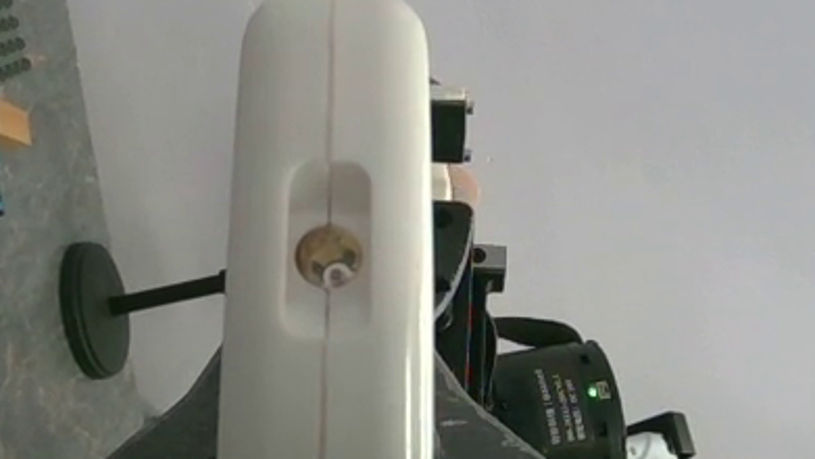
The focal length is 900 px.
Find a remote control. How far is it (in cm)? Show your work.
Pixel: (326, 324)
Endpoints: (226, 303), (432, 303)
Span in the image = 432 - 226 = 206 px
True span ≈ 1.6 cm
Depth = focal length × true span / span in the image = 900 × 1.6 / 206 = 7.0 cm
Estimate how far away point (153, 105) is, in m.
0.90
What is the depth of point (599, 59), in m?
0.87
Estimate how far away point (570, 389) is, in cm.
34.6
